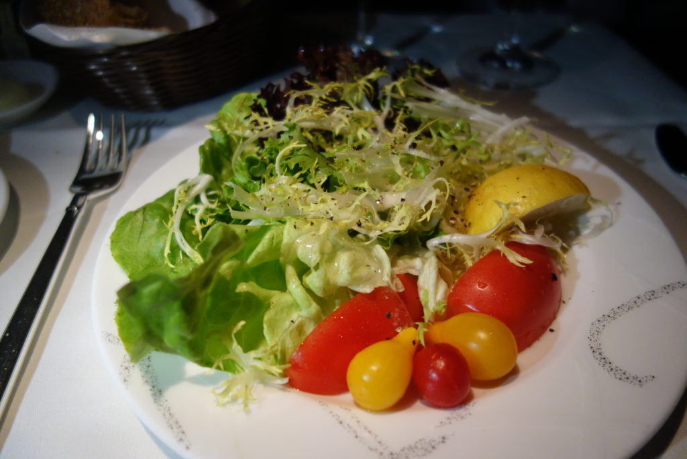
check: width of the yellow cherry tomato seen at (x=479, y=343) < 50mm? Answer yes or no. Yes.
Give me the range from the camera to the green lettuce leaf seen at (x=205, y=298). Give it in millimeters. About 268mm.
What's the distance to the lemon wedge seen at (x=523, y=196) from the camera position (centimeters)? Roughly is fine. About 31cm.
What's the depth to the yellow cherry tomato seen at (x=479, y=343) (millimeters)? About 262mm.
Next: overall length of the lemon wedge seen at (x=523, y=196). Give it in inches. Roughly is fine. About 2in.
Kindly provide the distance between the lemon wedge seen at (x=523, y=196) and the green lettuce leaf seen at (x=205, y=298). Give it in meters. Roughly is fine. About 0.16m.
